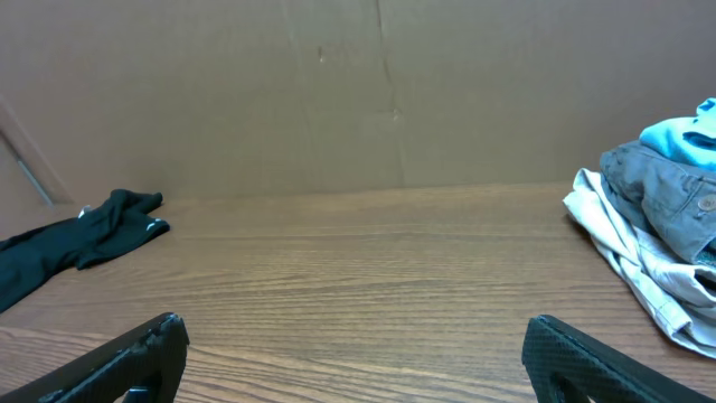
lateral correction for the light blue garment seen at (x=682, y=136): right
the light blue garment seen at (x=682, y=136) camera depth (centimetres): 34.8
